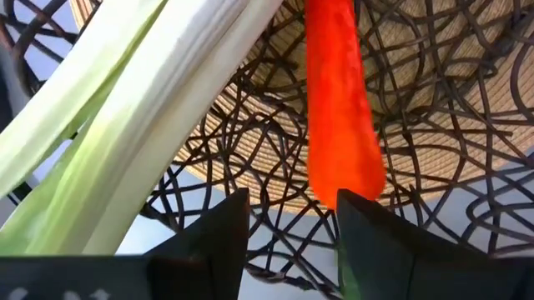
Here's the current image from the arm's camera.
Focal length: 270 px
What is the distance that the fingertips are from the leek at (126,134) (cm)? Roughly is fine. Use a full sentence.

The leek at (126,134) is located 7 cm from the end effector's fingertips.

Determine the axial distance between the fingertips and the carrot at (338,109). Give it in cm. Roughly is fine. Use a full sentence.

The gripper's remaining advance to be level with the carrot at (338,109) is 4 cm.

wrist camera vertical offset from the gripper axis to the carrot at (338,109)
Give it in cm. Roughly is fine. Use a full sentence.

Viewed through the wrist-mounted camera, the carrot at (338,109) is displaced vertically from the gripper's boresight by 3 cm up.

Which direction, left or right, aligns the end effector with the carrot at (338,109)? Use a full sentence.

The side of the gripper that the carrot at (338,109) is on is the right.

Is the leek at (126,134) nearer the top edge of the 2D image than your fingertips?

Yes.

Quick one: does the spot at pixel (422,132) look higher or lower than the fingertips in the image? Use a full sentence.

In the image, the spot at pixel (422,132) appears higher than the fingertips.

